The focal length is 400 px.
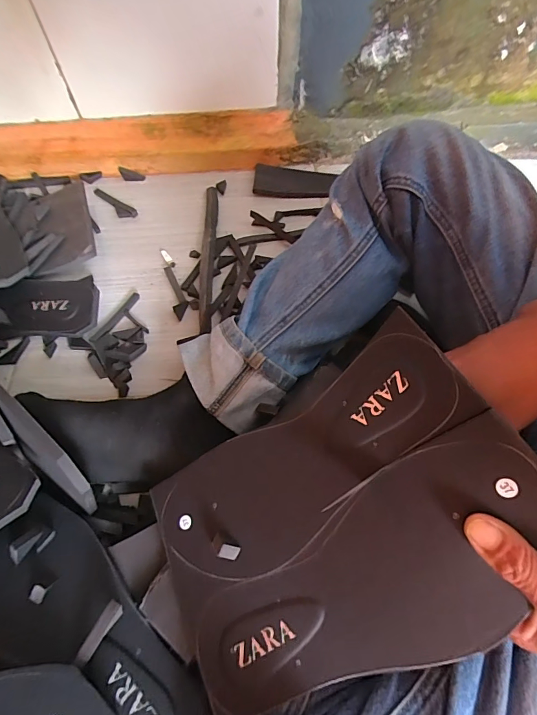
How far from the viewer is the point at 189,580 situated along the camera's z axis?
0.30 metres

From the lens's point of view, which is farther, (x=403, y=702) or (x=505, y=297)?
(x=505, y=297)

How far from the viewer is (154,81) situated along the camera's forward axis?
27.44 inches

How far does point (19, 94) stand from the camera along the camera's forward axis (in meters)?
0.58

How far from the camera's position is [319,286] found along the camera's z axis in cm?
39.7

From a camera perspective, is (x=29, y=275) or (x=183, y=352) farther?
(x=29, y=275)

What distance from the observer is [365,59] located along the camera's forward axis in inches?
22.76

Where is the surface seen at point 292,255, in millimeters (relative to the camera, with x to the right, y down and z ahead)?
(26, -109, 427)

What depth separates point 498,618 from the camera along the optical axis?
0.22 m

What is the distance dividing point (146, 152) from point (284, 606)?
2.099 feet

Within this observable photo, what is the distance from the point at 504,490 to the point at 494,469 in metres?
0.01

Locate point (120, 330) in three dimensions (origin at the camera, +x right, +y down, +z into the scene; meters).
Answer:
(-0.185, -0.034, 0.500)

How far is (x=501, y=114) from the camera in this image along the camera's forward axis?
0.64m

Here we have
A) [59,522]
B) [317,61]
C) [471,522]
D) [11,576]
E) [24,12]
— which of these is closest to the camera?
[471,522]

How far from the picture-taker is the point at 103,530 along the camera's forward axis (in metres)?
0.36

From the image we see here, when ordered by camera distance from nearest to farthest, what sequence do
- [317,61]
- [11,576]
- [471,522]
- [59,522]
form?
[471,522] < [11,576] < [59,522] < [317,61]

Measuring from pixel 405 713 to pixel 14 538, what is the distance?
0.30 m

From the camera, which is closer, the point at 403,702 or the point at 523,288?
the point at 403,702

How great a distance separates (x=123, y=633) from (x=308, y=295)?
12.61 inches

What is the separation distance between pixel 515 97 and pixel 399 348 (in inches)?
24.81

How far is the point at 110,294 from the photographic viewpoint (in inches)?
20.78

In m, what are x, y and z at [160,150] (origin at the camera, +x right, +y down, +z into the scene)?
(-0.169, -0.325, 0.630)

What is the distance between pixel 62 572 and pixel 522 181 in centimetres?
52.1
